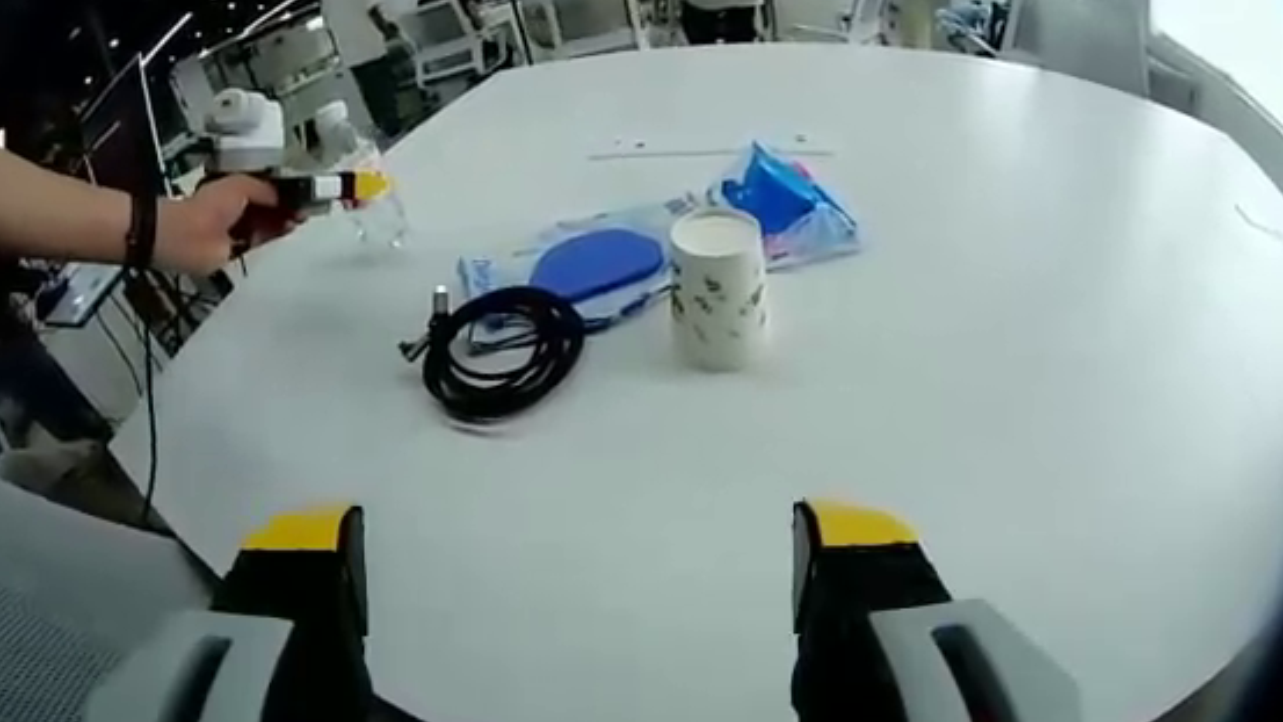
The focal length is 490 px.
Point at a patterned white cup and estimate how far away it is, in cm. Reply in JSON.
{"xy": [718, 286], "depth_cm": 26.3}
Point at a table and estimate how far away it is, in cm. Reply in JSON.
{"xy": [984, 358], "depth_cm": 23.2}
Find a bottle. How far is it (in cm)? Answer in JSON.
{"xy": [372, 210], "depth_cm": 47.9}
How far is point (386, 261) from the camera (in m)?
0.504
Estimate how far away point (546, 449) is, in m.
0.276
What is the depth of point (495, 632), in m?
0.194
